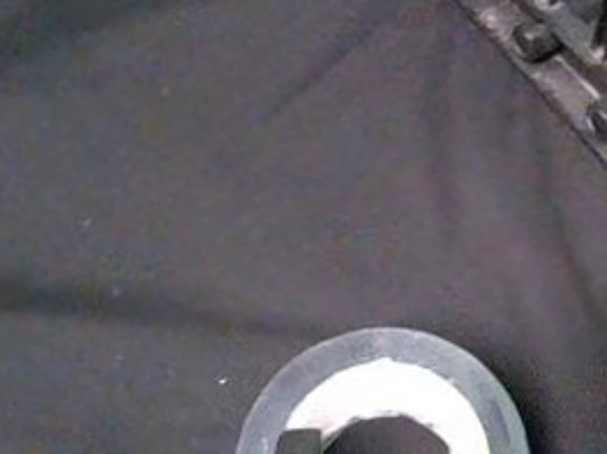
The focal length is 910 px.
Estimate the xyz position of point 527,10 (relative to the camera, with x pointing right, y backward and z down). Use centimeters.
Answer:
(6.3, -24.8, -6.1)

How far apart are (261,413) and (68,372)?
53 millimetres

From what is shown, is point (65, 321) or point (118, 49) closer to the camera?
point (65, 321)

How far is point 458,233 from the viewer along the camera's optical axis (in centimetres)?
22.8

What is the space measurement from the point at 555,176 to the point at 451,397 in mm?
74

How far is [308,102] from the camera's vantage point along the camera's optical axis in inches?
9.94

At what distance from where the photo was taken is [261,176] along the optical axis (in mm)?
243

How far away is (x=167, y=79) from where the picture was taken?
26.1cm

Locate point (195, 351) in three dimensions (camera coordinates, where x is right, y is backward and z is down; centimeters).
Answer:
(-2.4, -22.3, 2.9)

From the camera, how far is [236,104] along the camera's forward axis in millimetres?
255

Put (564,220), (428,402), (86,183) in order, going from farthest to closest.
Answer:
(86,183) > (564,220) > (428,402)

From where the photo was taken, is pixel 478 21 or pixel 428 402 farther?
pixel 478 21

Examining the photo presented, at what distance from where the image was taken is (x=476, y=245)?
0.742 ft

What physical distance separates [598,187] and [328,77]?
81 mm

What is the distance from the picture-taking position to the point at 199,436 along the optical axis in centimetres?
21.3

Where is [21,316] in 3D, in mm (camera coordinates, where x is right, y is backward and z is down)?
(-65, -233, 21)

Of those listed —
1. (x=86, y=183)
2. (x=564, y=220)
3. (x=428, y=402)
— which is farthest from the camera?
(x=86, y=183)

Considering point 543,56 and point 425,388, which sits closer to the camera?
point 425,388

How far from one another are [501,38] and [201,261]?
0.336 feet

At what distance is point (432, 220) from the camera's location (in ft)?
0.757

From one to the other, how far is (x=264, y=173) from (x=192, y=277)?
33 millimetres

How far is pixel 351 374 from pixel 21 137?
4.66 inches

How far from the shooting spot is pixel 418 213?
9.15 inches
